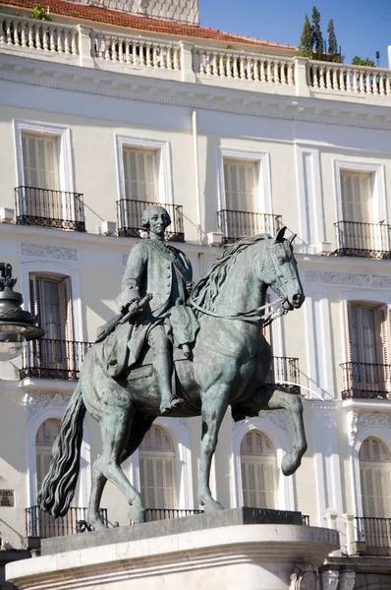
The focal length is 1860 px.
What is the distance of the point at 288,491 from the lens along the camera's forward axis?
124 feet

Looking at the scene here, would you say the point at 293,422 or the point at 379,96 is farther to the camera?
the point at 379,96

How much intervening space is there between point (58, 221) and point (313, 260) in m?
5.97

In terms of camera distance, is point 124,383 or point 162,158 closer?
point 124,383

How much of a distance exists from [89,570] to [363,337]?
77.5ft

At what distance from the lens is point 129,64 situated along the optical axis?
3819 cm

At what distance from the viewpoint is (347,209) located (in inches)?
1588

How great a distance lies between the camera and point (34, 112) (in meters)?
36.8

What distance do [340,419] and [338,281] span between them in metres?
2.95

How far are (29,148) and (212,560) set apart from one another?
21.8 meters

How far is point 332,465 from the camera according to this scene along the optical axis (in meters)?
38.5

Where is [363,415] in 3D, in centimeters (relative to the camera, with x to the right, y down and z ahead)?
(352, 252, 3891)

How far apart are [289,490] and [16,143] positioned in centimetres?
890

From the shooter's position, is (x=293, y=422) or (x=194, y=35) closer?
(x=293, y=422)

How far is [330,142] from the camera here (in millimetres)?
40281

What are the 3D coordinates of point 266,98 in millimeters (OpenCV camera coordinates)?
(1507, -4147, 39375)

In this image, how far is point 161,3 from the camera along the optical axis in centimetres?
4628

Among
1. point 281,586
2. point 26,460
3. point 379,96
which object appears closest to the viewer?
point 281,586

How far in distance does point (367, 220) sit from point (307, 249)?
5.93 ft

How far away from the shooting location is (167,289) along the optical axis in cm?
1738

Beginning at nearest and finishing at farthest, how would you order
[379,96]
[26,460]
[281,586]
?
[281,586] → [26,460] → [379,96]

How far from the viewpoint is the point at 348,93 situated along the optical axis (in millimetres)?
40781

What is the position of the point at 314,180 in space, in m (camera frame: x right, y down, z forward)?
(2.57, -2.46, 40.00)
